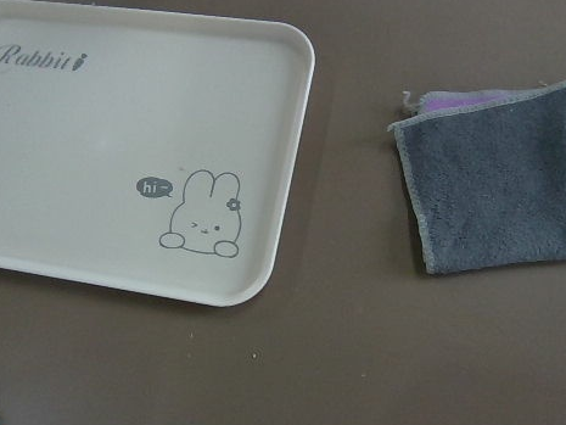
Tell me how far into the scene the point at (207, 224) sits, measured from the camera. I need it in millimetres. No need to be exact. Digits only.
413
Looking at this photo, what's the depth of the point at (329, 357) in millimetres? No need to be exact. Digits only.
374
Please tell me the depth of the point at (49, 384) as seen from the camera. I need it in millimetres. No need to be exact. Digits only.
398
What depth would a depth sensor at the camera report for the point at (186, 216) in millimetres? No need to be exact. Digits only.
417
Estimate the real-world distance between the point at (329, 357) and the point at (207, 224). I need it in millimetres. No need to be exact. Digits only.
129
